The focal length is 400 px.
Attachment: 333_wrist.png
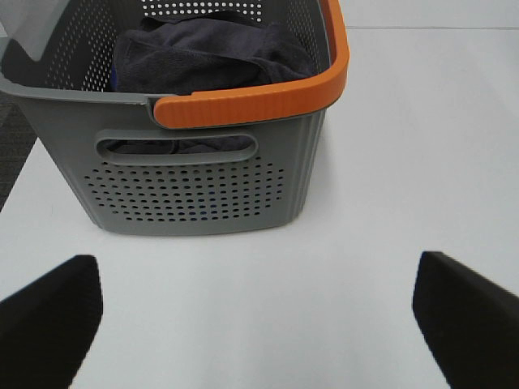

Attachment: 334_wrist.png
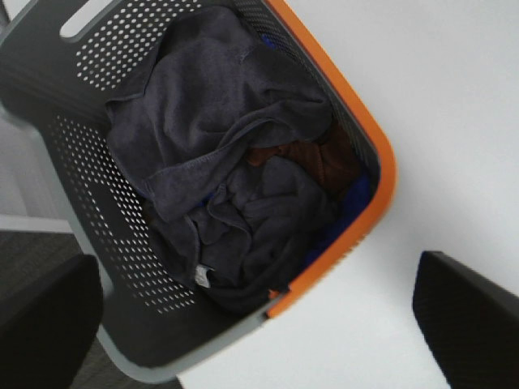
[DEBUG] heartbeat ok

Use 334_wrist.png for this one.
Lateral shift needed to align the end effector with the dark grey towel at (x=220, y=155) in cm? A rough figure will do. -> 3 cm to the left.
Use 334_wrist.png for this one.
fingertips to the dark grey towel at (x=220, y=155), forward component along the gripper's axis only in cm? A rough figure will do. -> 25 cm.
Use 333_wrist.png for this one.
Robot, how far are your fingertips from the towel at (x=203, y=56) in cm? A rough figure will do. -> 32 cm.
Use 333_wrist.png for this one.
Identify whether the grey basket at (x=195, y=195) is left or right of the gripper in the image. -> Left.
